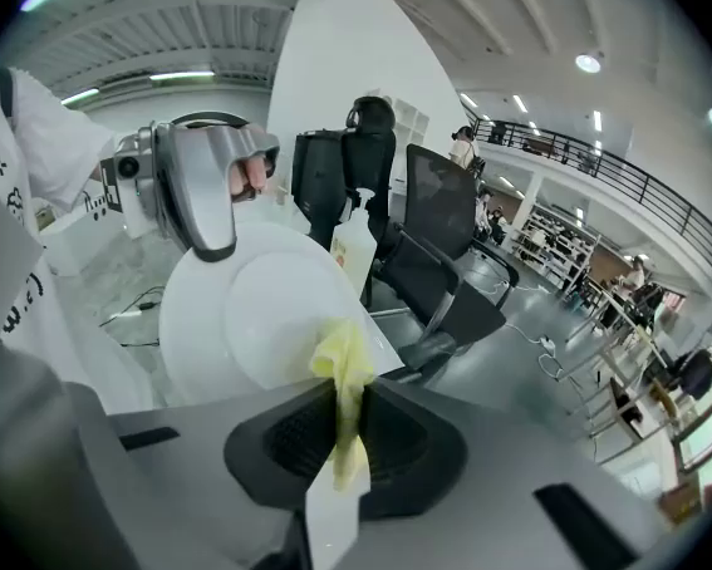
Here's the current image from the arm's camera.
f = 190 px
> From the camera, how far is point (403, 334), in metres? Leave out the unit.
1.172
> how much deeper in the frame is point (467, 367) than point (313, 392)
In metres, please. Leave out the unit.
1.030
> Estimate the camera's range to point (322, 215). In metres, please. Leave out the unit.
1.401
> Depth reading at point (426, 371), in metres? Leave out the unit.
0.257
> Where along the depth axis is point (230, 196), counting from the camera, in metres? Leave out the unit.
0.086
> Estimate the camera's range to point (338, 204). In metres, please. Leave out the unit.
1.261
